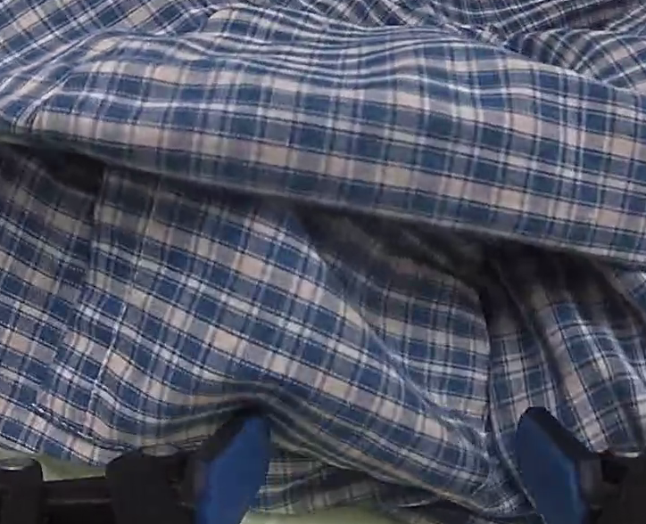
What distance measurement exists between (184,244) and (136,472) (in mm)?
65

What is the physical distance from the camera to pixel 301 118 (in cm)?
13.6

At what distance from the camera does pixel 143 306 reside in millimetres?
151

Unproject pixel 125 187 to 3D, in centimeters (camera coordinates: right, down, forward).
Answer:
(-4.6, -1.7, 15.0)

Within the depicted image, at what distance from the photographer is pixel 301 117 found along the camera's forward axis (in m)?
0.136

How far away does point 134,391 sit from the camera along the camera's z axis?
0.488 feet

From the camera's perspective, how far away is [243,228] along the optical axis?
0.148m

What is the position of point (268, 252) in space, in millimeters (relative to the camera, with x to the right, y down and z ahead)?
(-12, -2, 147)

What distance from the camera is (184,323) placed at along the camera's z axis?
0.147 meters

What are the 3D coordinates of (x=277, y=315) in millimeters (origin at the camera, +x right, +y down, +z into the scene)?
(-10, 12, 145)

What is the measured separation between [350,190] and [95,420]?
8.1cm

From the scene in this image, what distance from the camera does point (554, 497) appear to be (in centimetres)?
11.1

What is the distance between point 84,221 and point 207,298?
0.041m

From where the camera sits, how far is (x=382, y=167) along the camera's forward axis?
139mm

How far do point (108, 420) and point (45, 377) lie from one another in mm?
22

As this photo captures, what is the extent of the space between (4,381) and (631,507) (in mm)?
146

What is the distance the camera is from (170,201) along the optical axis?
0.149 metres
